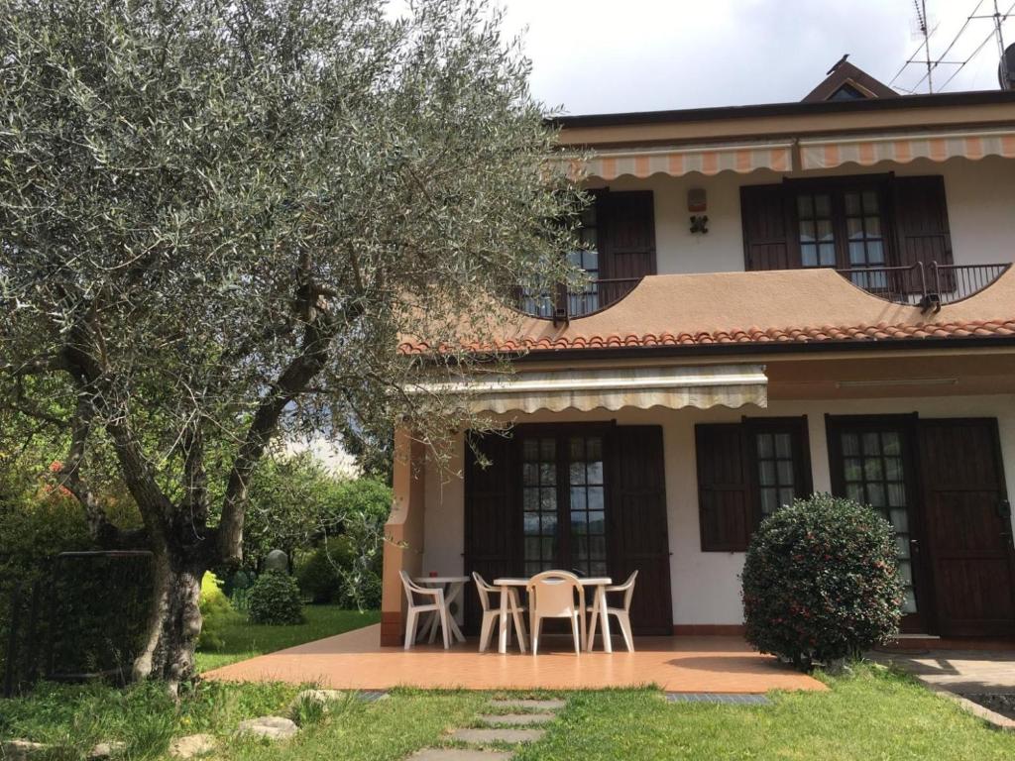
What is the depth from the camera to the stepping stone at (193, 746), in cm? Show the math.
Opposite edges: (169, 751), (216, 741)
Real span across the line of sight ≈ 37.7 cm
Span in the image = √((216 − 169)² + (751 − 741)²) = 48 px
Focal length ≈ 820 px
Distance = focal length × real span / span in the image = 820 × 37.7 / 48 = 644.0 cm
